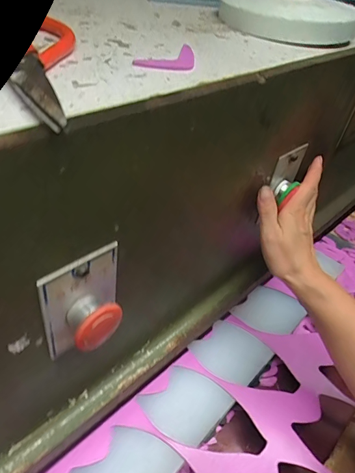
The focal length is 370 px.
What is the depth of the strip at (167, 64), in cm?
28.5
